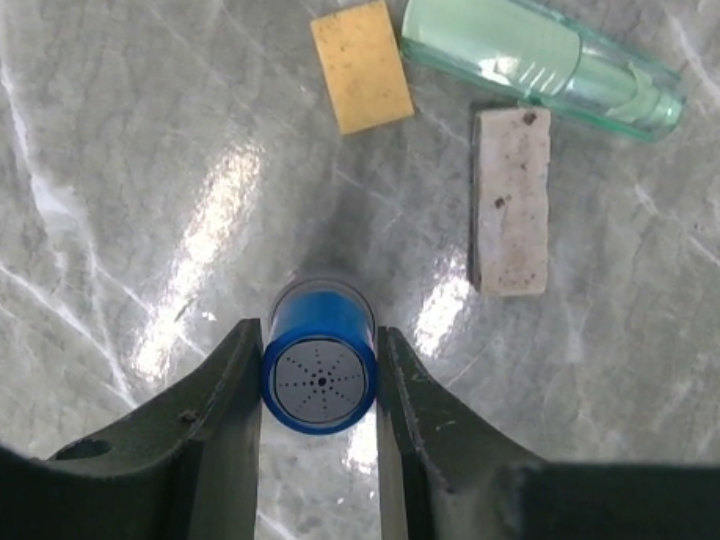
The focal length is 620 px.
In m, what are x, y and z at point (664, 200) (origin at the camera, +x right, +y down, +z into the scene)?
(0.095, -0.022, 0.192)

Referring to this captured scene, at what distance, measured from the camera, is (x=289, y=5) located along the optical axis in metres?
0.18

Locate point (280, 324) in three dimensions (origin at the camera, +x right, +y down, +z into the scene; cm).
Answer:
(-1.9, 1.3, 14.7)

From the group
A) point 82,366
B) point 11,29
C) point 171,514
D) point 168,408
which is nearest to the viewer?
point 171,514

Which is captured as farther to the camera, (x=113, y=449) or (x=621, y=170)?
(x=621, y=170)

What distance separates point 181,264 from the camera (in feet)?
0.63

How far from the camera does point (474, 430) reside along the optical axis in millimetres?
86

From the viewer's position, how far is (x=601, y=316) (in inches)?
7.81

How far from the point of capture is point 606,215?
0.19 meters

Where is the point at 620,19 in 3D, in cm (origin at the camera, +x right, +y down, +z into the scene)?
(7.7, -7.4, 18.1)

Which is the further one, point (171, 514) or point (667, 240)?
point (667, 240)

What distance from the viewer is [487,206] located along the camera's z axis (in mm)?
179

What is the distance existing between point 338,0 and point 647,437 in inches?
6.77

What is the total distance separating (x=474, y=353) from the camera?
0.20m

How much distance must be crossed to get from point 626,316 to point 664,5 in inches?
3.73

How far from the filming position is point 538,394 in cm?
20.3

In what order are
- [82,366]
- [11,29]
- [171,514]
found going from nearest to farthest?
[171,514] < [11,29] < [82,366]

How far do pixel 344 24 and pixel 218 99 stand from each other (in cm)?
4.4

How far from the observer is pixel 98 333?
0.20 meters

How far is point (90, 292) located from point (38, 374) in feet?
0.11

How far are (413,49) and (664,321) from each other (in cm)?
11.8

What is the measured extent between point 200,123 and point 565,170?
112 mm
